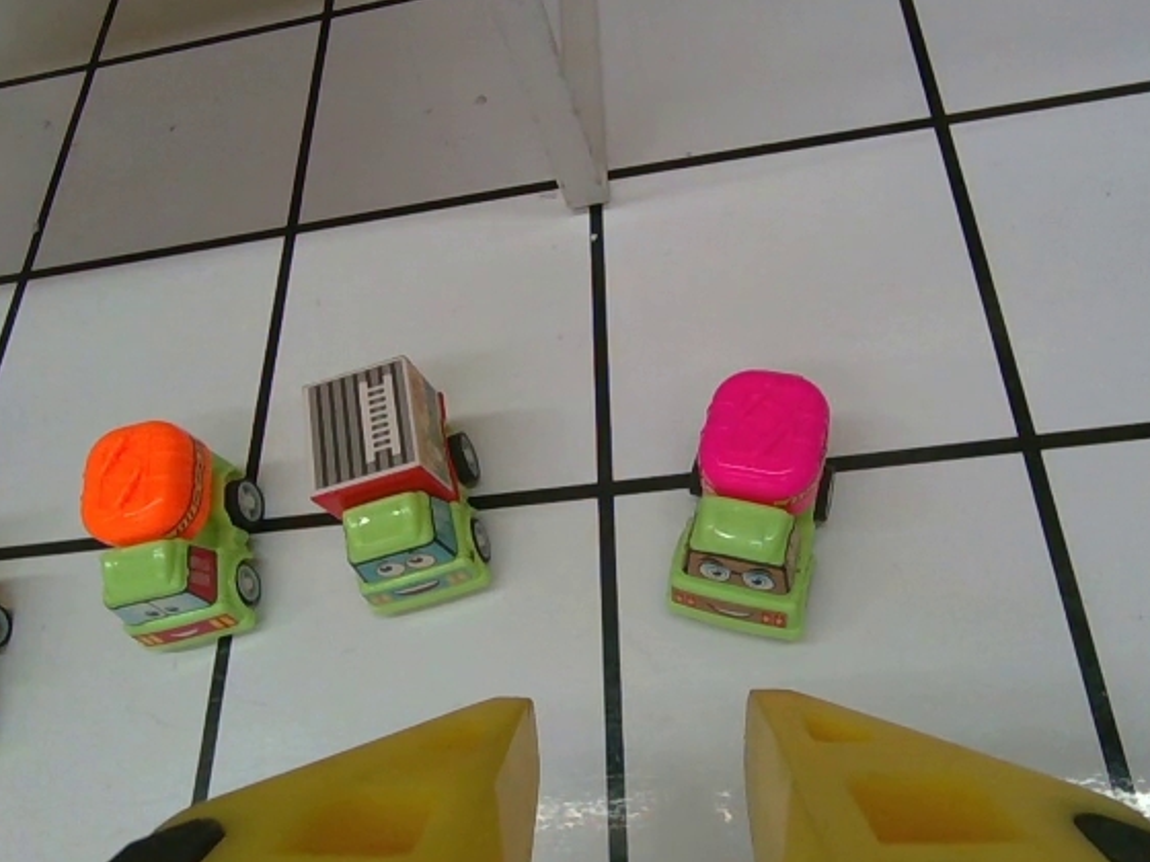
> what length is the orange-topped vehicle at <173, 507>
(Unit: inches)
Somewhere around 2.2 in.
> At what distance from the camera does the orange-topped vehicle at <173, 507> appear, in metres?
Around 0.186 m.
